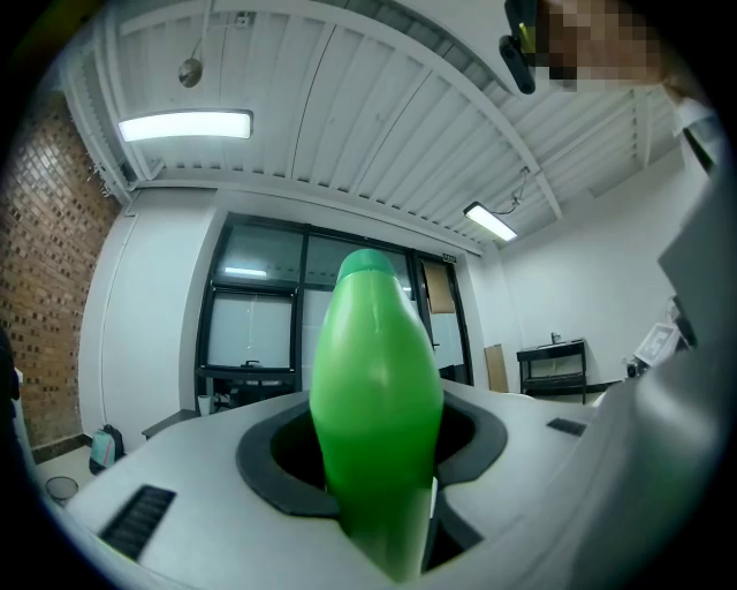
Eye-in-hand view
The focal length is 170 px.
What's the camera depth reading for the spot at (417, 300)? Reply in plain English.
2.41 m or so.

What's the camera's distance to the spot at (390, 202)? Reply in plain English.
Depth: 2.02 m.

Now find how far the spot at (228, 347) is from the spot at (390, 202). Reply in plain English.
Roughly 2.33 m.

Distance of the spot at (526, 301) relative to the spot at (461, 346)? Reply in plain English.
Close to 1.40 m.

